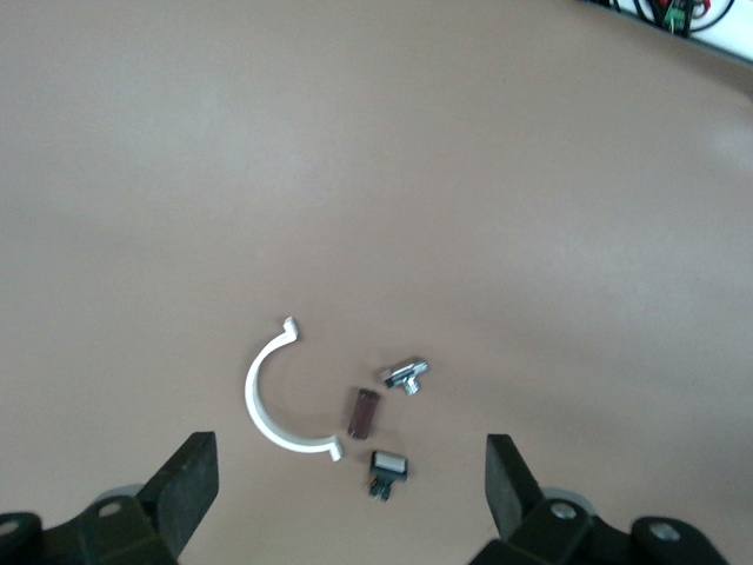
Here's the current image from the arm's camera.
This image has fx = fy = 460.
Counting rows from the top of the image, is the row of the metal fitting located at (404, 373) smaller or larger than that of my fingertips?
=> The row number is smaller for the metal fitting located at (404, 373).
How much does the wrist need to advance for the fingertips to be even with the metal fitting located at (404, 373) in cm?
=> Still 42.4 cm.
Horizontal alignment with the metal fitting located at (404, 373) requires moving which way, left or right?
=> The answer is right.
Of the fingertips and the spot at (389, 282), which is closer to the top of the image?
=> The spot at (389, 282) is nearer the top of the image than the fingertips.
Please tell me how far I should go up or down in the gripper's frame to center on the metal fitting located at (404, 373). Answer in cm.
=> It's 8.7 cm down.
